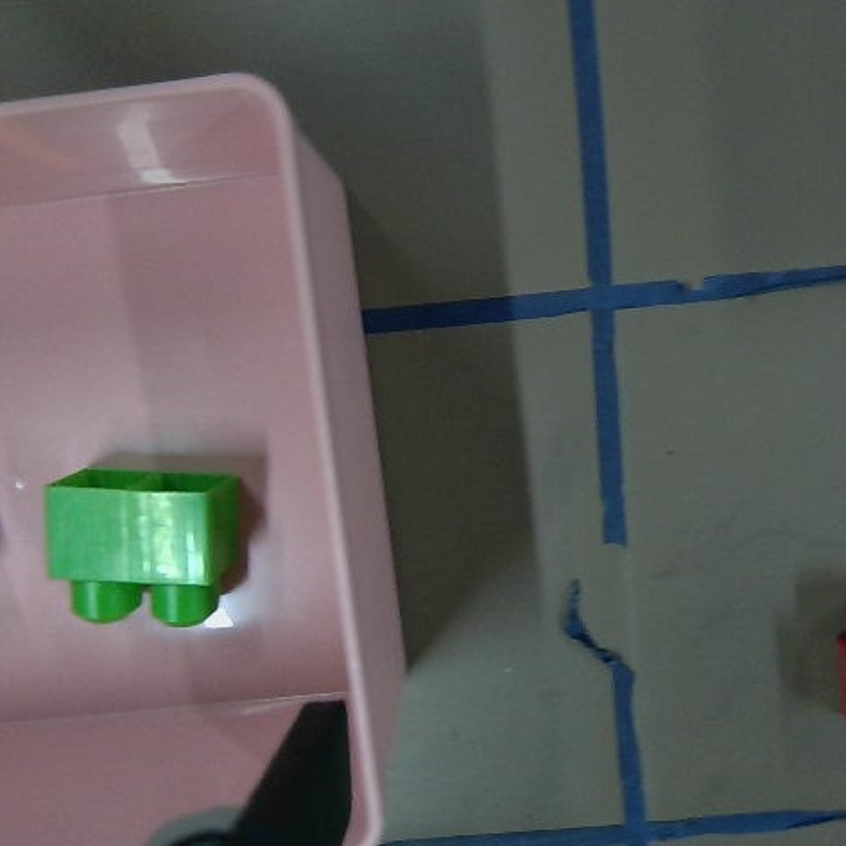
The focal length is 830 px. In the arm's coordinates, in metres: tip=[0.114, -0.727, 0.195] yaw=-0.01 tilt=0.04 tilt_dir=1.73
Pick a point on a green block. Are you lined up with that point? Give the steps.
Green block: pixel (128, 531)
Where the gripper would land: (568, 516)
Gap right in the image ≈ -0.173 m
Gap up in the image ≈ 0.004 m
Image right, in the arm's axes = (cos(yaw), sin(yaw)) = (cos(-0.01), sin(-0.01)) = (1.000, -0.010)
Image up, in the arm's axes = (-sin(yaw), cos(yaw)) = (0.010, 1.000)
Move = gap right × image right + gap up × image up = -0.173 × (1.000, -0.010) + 0.004 × (0.010, 1.000) = (-0.173, 0.006) m
New position = tip + move = (0.114, -0.727) + (-0.173, 0.006) = (-0.059, -0.721) m
Distance to move = √((-0.173)² + 0.006²) = 0.173 m
Lined up (within 0.02 m)? 0.173 ≥ 0.02, so no
